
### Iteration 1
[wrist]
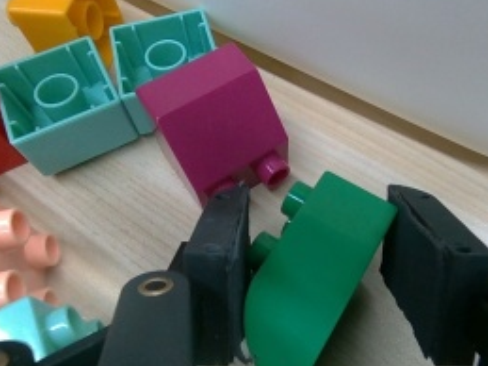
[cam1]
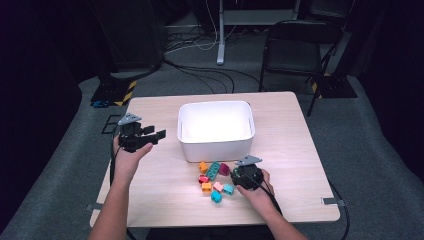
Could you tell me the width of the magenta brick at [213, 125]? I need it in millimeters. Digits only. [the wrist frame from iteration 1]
31

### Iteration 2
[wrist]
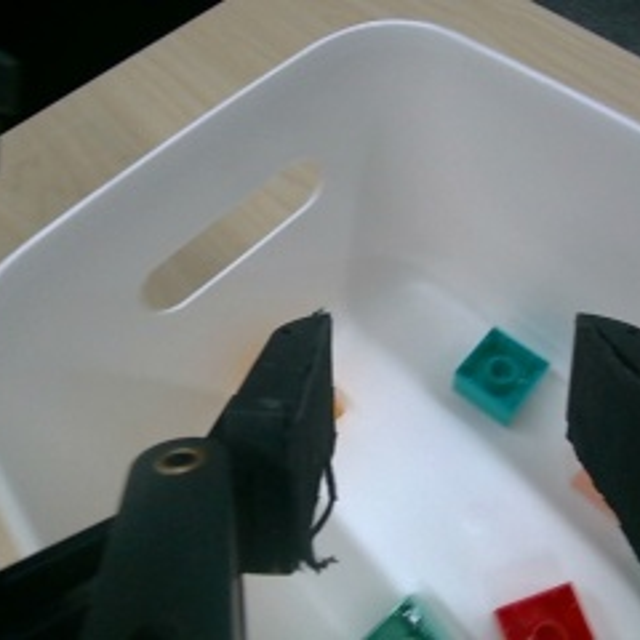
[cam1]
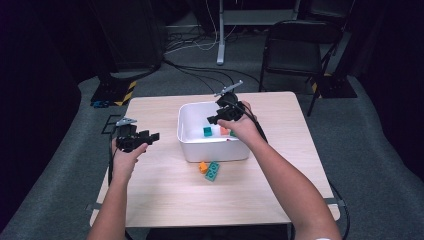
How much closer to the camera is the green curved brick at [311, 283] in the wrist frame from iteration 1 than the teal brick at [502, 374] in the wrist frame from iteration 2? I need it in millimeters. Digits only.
188
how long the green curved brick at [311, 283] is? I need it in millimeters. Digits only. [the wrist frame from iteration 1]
40
